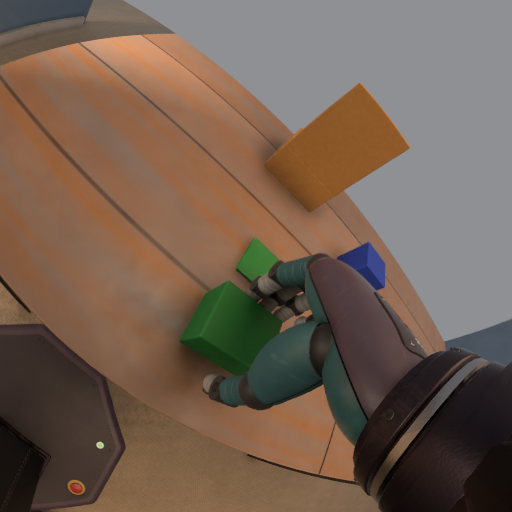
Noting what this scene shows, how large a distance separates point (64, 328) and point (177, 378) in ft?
0.297

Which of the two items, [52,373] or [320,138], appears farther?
[52,373]

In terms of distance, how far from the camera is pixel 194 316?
0.628 feet

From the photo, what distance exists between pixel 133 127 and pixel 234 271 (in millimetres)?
192

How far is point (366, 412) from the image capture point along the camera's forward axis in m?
0.060

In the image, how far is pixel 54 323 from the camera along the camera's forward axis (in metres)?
0.128

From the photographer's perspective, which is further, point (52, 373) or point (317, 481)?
point (317, 481)

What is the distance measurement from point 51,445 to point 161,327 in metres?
0.609

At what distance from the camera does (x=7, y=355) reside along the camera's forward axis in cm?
36.7

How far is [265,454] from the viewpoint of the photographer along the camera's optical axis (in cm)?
18.1

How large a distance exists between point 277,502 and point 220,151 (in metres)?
1.458

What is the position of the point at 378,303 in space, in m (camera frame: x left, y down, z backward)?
(-0.051, 0.020, -0.096)

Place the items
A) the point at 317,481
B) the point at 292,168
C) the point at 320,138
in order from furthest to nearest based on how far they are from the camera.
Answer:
the point at 317,481 > the point at 292,168 > the point at 320,138

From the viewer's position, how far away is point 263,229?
29.4 cm

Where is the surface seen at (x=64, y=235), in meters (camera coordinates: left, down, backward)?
(0.145, -0.015, -0.153)

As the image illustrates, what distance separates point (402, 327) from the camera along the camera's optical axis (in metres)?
0.084

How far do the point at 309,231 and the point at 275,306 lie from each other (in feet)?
0.574

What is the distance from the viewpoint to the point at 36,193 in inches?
5.69

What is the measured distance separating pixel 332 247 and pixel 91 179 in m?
0.333

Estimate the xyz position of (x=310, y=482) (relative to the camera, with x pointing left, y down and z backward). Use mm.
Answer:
(-301, 1249, -978)

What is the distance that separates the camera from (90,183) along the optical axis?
0.180 meters

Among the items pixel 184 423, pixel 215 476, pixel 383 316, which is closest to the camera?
pixel 383 316

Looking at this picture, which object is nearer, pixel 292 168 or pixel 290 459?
pixel 290 459
